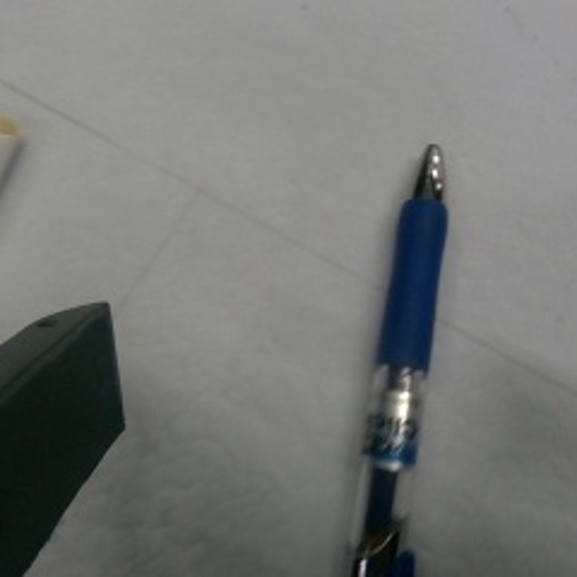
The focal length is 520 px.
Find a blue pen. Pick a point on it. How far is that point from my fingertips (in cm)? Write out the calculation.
Where the fingertips would meet: at (369, 328), depth ≈ 11.2 cm
Blue pen: at (390, 433), depth ≈ 10.6 cm
Forward = object depth - fingertip depth = 10.6 - 11.2 = -0.6 cm
Right of the fingertips ≈ 0.4 cm
Down from the fingertips ≈ 2.1 cm
Distance = √(forward² + right² + down²) = √((-0.6)² + 0.4² + 2.1²) = 2.2 cm
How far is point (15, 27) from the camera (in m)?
0.14
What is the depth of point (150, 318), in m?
0.12
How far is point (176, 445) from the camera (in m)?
0.12
